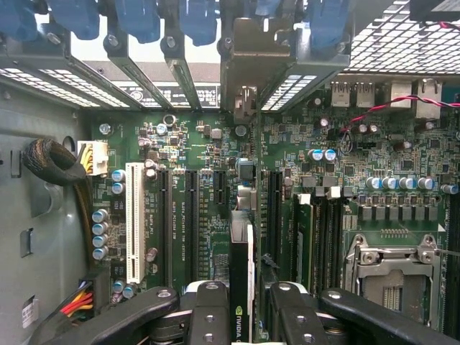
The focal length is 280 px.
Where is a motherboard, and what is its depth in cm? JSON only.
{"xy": [343, 197], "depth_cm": 19.9}
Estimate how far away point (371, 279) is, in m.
0.217
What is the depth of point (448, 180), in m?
0.216
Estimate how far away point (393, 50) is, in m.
0.139
